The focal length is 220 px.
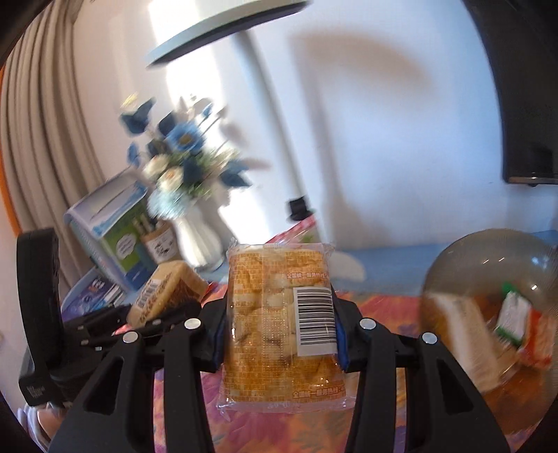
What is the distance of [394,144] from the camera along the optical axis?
0.887ft

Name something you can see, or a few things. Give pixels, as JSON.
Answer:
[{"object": "clear yellow snack pack", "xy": [283, 314]}]

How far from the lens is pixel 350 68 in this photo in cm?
23.2

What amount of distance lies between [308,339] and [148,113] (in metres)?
0.418

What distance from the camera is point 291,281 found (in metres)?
0.096

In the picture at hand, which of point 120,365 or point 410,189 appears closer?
point 120,365

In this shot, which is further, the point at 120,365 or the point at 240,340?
the point at 240,340

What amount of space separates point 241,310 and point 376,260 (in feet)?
1.061

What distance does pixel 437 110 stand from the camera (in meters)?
0.212

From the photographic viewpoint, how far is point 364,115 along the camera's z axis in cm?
26.6

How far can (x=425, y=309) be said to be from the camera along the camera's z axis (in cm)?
16.2

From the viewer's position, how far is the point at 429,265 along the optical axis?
29.0 centimetres

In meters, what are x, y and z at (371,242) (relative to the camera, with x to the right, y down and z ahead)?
(0.171, 0.022, 0.375)

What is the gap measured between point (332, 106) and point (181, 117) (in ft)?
0.977

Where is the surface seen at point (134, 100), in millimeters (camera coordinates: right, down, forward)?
(-257, -231, 265)

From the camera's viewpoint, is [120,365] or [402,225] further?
[402,225]

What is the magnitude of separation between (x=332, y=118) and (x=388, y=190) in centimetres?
14.5

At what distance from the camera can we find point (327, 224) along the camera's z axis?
0.390m
